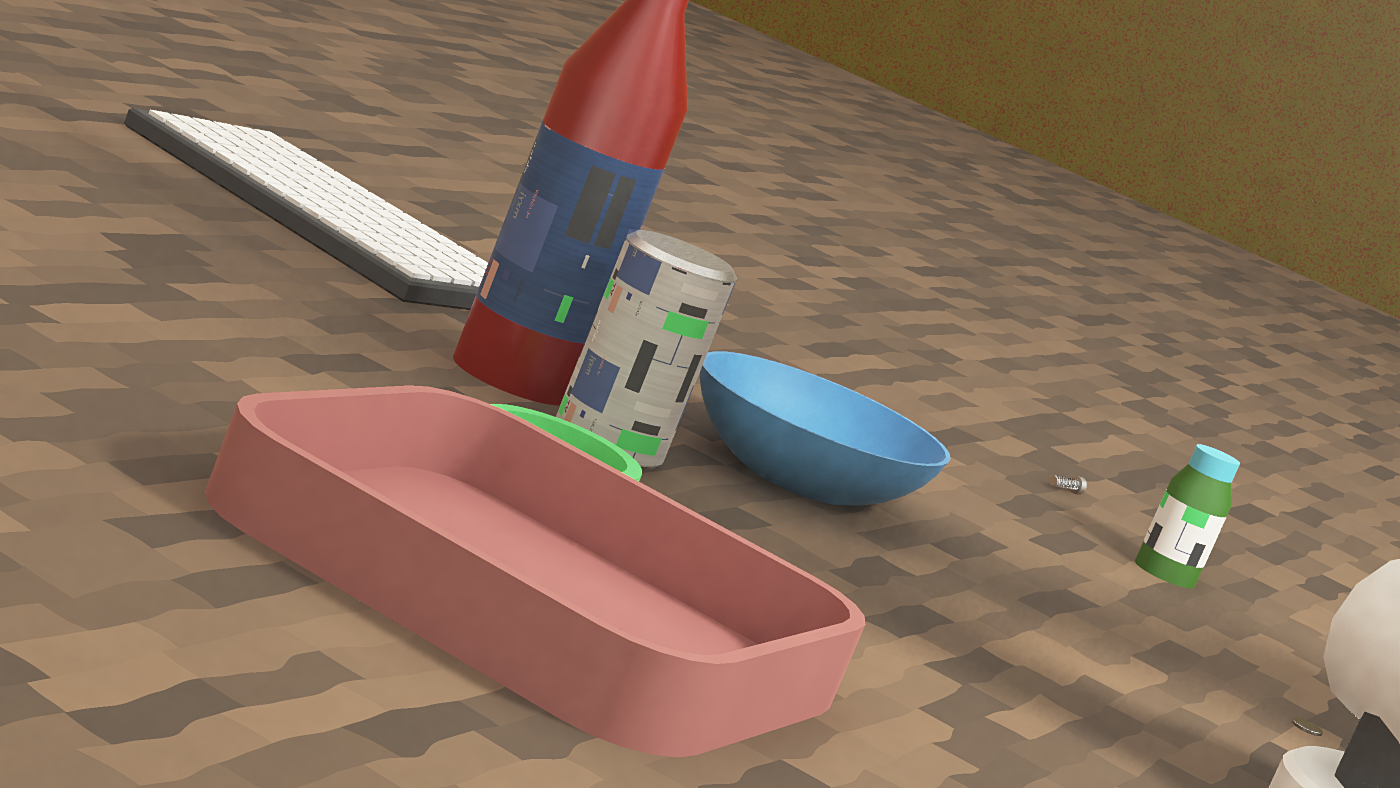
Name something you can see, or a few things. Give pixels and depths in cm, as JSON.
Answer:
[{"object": "tray", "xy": [548, 540], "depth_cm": 135.9}, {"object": "bolt", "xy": [1069, 483], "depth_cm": 193.7}]

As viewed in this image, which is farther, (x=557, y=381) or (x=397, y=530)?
(x=557, y=381)

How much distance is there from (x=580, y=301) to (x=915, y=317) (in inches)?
32.21

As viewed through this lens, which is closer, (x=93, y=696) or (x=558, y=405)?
(x=93, y=696)

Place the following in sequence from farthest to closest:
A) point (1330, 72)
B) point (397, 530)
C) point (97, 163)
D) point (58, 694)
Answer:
point (1330, 72), point (97, 163), point (397, 530), point (58, 694)

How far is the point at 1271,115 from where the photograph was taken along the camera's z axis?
3948 mm

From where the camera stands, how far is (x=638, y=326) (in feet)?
5.02

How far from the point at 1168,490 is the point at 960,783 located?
586mm

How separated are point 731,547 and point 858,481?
0.29 m

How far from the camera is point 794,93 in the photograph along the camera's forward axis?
3661 mm

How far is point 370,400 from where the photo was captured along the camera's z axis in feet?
4.36

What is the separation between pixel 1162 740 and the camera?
1449 millimetres

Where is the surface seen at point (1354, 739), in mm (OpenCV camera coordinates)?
(321, 170, 1368)

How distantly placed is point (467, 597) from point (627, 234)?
483 mm

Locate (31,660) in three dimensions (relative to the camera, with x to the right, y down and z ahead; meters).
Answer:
(-0.239, 0.095, 0.995)

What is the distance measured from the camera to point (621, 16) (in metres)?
1.59

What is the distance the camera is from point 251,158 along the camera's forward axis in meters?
1.87

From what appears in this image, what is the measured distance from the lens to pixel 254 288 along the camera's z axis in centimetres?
161.7
